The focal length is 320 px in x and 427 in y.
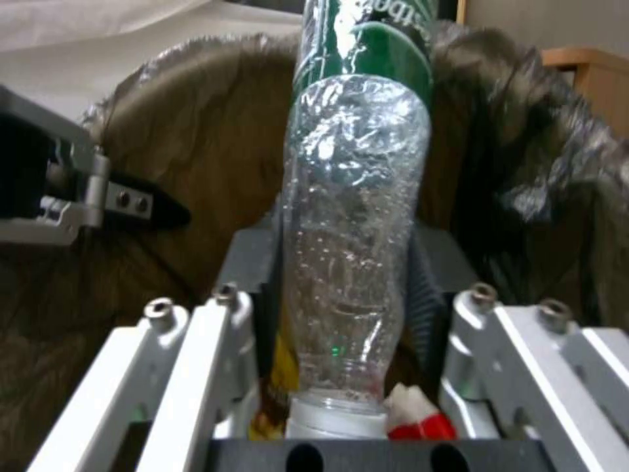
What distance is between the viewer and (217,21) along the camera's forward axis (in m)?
0.53

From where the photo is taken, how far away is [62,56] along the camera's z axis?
425 millimetres

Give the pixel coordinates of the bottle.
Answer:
[354,217]

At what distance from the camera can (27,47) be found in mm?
402

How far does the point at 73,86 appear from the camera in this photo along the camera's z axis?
44.1 centimetres

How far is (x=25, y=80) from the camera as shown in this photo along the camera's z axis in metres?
0.41

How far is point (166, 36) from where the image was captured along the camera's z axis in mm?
489
